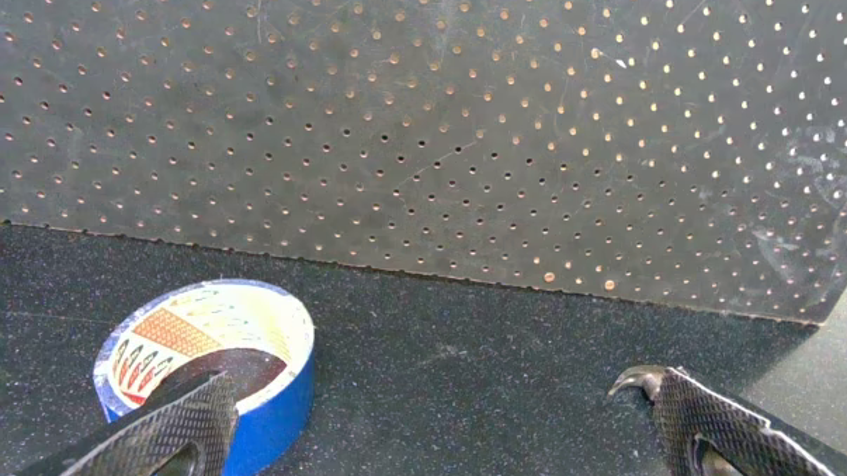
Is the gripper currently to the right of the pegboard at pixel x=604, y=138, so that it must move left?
no
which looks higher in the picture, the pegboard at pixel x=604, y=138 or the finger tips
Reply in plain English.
In the picture, the pegboard at pixel x=604, y=138 appears higher than the finger tips.
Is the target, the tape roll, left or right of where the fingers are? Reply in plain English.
That's left.
